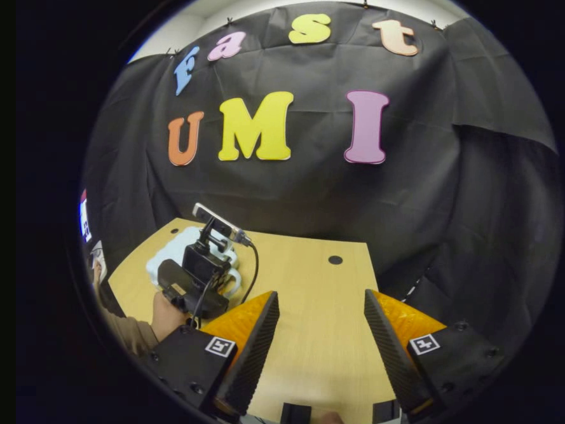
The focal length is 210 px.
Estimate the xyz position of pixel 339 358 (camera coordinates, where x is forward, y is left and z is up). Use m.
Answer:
(0.364, -0.117, -0.395)

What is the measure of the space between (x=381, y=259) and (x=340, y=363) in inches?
25.20

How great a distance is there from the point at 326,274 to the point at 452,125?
88.5 centimetres

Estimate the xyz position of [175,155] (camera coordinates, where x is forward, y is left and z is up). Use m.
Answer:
(1.005, 0.598, 0.356)

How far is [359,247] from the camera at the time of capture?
0.84 meters

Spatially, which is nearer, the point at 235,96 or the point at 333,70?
the point at 333,70

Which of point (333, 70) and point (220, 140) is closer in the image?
point (333, 70)

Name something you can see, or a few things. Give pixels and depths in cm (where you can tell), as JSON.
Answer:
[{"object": "suitcase", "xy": [168, 255]}, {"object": "worktop", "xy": [309, 296], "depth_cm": 59.1}, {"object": "brown sleeve", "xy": [127, 332]}]

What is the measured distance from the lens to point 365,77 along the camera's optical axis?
60.9cm

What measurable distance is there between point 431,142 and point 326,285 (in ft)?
2.51

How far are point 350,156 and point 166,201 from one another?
1082 mm

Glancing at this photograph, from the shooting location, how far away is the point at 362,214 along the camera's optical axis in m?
0.82

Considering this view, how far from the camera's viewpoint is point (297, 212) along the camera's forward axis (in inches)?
34.94

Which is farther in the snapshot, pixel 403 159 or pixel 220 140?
pixel 220 140

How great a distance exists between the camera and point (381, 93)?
615 millimetres

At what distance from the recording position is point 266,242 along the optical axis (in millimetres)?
903

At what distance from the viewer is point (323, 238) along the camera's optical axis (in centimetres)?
90.8

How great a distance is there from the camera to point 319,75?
0.65 meters
